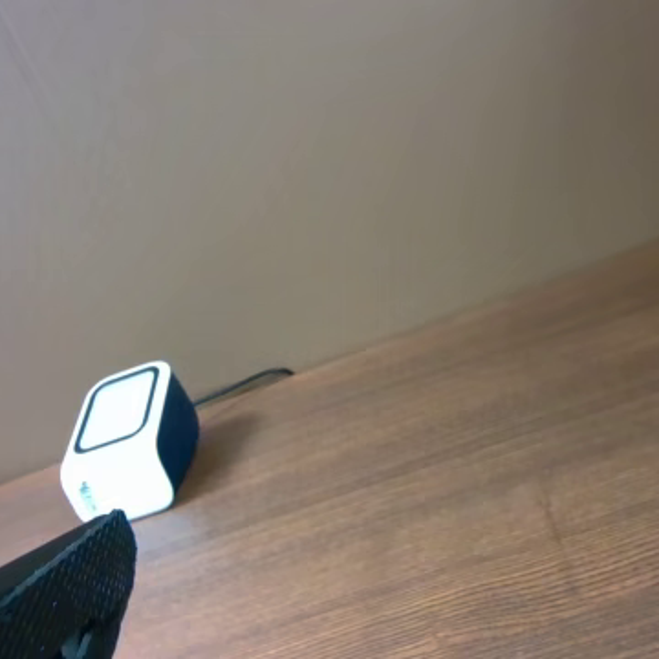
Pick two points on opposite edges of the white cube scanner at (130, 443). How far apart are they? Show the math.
Physical span ≈ 10.2 cm
Endpoints: (77, 425), (188, 464)
Apparent span = sqrt((188 - 77)^2 + (464 - 425)^2) = 118 px
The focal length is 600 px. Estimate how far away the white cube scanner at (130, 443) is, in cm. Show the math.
Distance = focal length * physical span / apparent span = 600 * 10.2 / 118 = 51.9 cm
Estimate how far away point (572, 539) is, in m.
0.32
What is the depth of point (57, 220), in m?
0.55
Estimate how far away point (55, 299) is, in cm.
58.4
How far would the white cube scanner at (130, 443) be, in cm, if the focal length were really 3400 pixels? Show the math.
Distance = focal length * physical span / apparent span = 3400 * 10.2 / 118 = 293.9 cm
